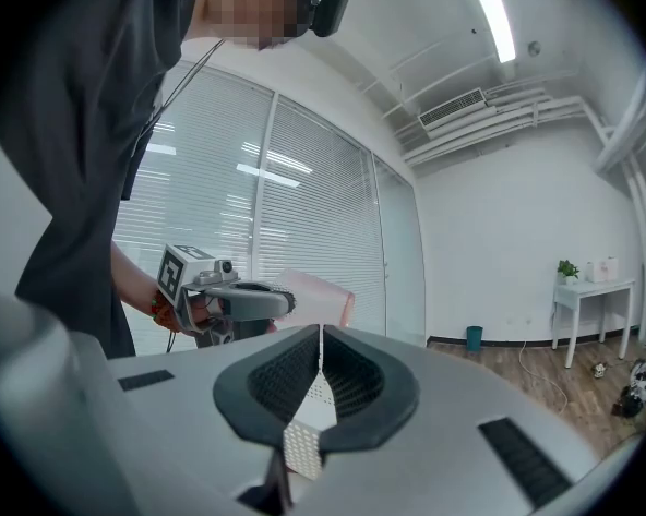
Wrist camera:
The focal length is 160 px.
Q1. The surface at (x=298, y=150) — depth? Measure in feet. Number only.
A1. 3.2

Q2. Distance of the surface at (x=356, y=182) from the lens? Measure in feet. Number only.
A2. 4.3

Q3. does the surface at (x=392, y=203) sit further than 4 feet away from the lens
A3. yep

Q4. The surface at (x=427, y=310) is less than 20 feet from camera, true?
A4. yep

